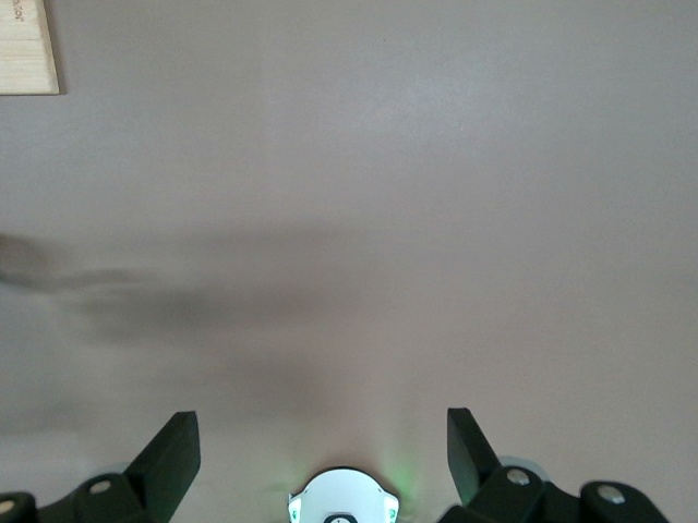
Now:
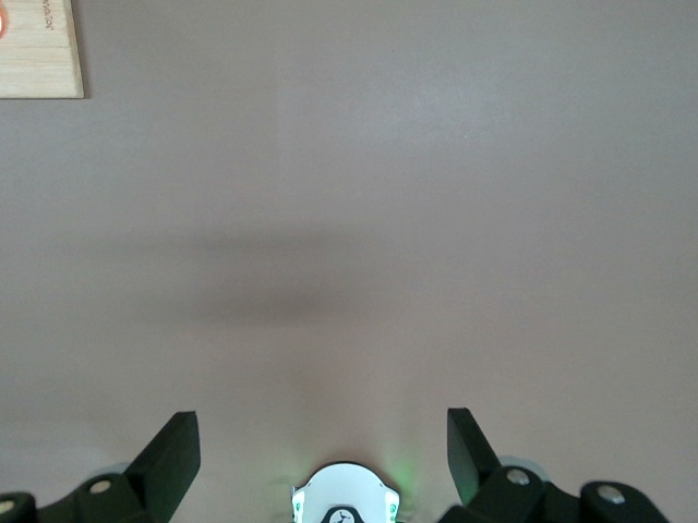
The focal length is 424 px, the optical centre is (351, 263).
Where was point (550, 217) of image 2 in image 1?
[549, 212]
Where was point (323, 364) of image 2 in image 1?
[317, 367]
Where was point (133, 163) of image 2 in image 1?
[114, 163]
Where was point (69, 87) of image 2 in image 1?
[42, 82]
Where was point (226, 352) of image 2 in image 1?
[217, 357]
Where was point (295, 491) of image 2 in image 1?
[291, 499]
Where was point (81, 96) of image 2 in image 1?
[56, 92]
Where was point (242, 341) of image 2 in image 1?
[233, 345]
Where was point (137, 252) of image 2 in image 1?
[121, 255]
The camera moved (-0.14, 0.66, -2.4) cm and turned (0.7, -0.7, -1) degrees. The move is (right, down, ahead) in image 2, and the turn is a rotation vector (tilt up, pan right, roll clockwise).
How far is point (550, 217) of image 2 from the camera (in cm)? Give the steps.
In image 1: (549, 212)
Lens distortion: small
With the camera's turn undone = (549, 212) rotated by (-0.7, 0.7, 1) degrees = (556, 220)
Disparity in x = 556 - 550 = 6 px, too small to triangulate
Depth by eye ~ 62.2 cm
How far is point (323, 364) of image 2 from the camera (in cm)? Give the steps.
In image 1: (317, 367)
Lens distortion: small
With the camera's turn undone = (317, 367) rotated by (-0.7, 0.7, 1) degrees = (320, 372)
Disparity in y = 372 - 364 = 8 px, too small to triangulate
Depth by eye ~ 69.2 cm
